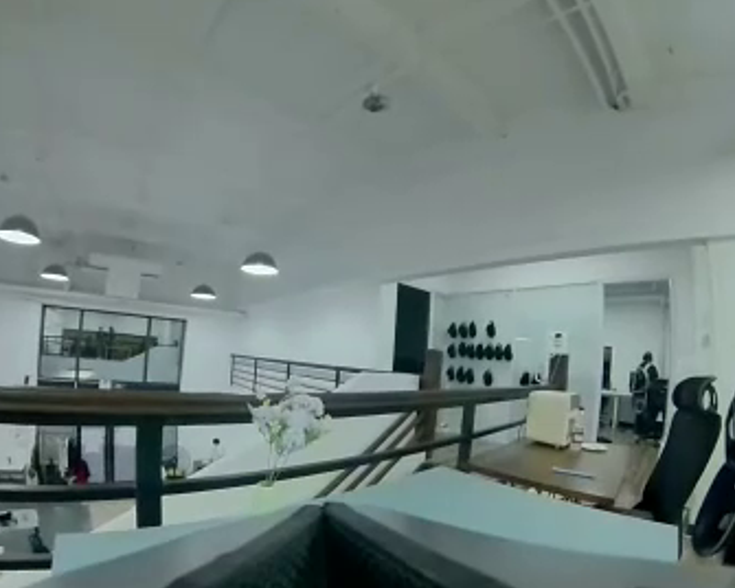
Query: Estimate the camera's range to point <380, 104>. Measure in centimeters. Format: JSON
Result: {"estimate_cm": 222.4}
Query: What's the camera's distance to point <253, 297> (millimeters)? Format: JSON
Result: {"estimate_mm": 6515}
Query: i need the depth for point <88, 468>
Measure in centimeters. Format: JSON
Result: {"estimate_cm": 505.0}
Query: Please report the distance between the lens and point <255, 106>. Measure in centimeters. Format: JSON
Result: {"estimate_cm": 305.0}
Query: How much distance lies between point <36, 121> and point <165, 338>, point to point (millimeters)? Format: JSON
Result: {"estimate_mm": 4700}
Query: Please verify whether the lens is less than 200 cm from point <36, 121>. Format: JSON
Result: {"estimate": false}
